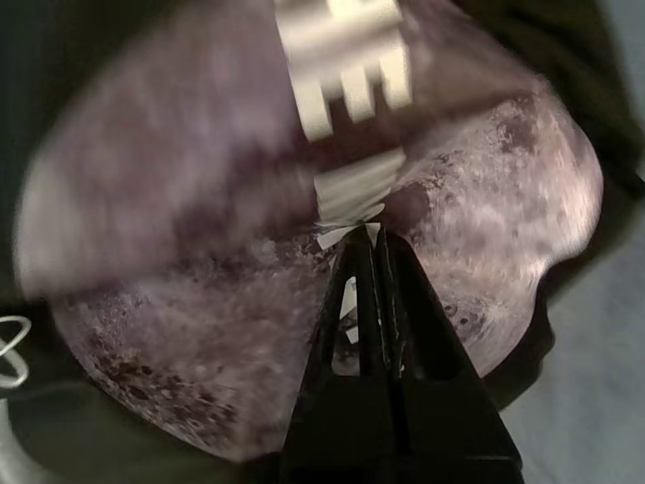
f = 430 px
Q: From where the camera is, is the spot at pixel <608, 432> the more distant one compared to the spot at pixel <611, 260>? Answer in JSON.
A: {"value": true}
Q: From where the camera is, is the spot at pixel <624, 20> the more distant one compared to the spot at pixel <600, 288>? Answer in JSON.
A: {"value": false}
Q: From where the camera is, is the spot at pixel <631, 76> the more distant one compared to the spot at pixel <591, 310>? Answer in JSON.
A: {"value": false}
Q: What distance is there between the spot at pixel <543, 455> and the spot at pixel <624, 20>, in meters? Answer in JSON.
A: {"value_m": 0.163}
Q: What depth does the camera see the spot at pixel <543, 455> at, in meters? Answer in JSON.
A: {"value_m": 0.177}
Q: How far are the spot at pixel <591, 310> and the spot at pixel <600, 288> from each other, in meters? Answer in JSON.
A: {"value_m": 0.009}
